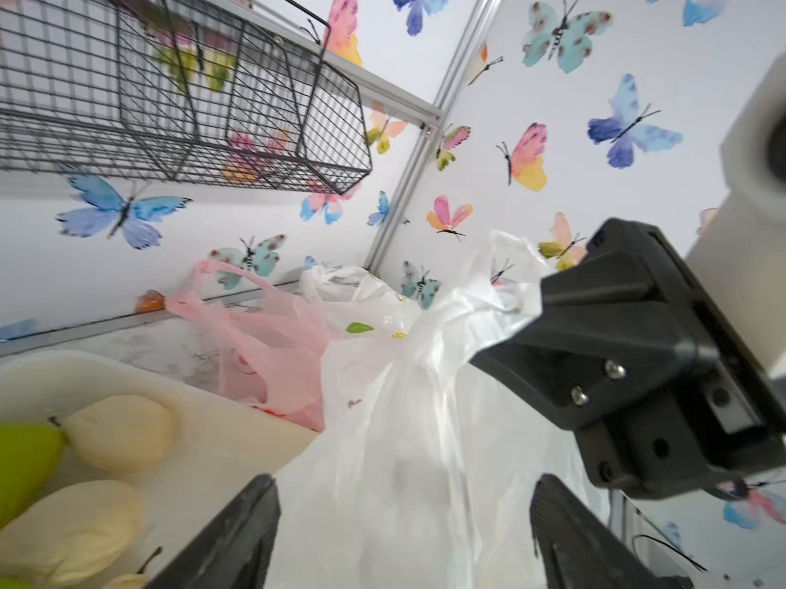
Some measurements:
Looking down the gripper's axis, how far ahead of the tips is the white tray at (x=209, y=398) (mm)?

225 millimeters

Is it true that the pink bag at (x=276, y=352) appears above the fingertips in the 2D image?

yes

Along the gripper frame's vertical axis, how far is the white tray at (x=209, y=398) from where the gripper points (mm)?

down 175 millimeters

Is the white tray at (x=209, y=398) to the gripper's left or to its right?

left

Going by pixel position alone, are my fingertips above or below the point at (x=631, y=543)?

above

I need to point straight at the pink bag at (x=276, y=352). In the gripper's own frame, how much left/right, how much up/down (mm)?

left 135 millimeters / down 124 millimeters

